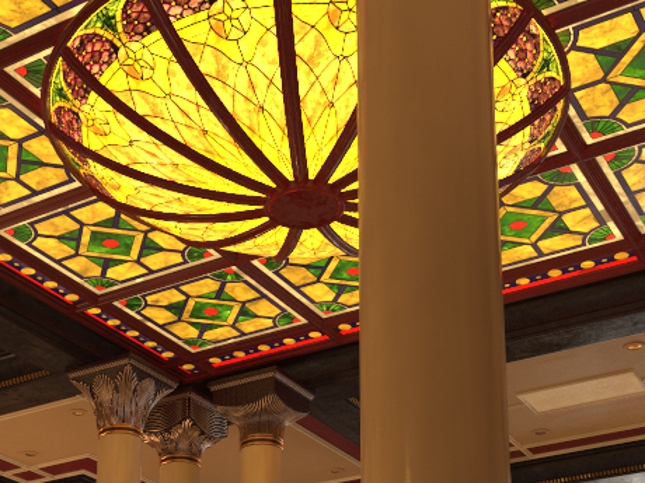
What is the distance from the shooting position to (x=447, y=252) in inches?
116

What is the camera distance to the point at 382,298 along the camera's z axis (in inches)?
116

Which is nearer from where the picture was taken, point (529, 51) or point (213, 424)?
point (529, 51)

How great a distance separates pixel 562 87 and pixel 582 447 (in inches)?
251

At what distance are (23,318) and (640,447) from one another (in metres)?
6.61

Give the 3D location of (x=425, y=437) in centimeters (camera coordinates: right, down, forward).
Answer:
(23, 43, 272)

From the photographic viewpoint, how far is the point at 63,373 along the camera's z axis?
9.96 meters

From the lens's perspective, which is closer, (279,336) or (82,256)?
(82,256)

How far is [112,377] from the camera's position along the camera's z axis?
31.8 ft

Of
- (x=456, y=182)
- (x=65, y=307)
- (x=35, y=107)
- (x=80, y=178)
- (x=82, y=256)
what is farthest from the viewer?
(x=65, y=307)

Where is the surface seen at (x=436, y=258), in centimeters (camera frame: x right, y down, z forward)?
(26, 4, 293)

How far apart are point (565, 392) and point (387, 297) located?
28.7 ft

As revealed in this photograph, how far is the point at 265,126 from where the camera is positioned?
6691mm

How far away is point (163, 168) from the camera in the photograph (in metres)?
7.10

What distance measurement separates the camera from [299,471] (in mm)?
13210

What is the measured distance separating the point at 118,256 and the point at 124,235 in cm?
30

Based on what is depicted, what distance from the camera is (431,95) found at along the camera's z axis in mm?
3144

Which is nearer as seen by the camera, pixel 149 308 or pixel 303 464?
pixel 149 308

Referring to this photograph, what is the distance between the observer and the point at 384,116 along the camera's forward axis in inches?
125

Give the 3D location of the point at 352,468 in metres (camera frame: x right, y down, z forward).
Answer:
(0.35, 2.41, 13.16)

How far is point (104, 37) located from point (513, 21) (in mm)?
2051

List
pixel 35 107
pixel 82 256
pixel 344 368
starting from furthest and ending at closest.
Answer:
pixel 344 368, pixel 82 256, pixel 35 107

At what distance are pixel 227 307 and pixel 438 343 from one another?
22.5ft
